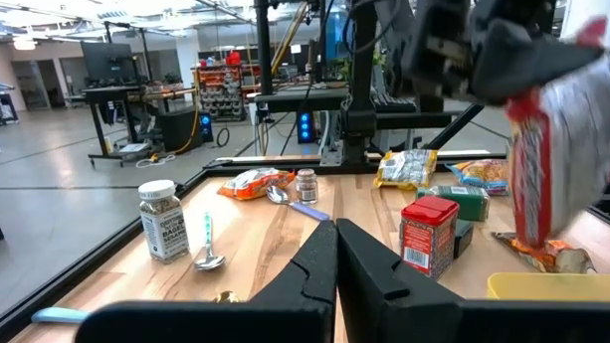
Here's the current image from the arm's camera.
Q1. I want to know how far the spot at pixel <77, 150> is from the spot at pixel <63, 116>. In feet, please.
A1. Approximately 3.7 feet

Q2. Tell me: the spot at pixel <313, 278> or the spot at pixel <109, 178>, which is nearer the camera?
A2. The spot at pixel <313, 278>

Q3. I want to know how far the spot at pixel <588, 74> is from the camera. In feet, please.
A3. Approximately 0.7 feet

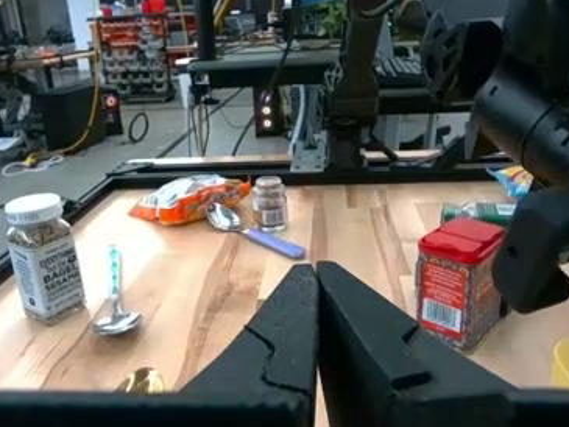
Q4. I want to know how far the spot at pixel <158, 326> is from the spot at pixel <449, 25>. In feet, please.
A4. Approximately 1.1 feet

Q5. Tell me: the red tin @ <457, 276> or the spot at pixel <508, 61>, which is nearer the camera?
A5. The spot at pixel <508, 61>

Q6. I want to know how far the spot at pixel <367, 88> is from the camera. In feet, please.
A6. Approximately 2.2 feet

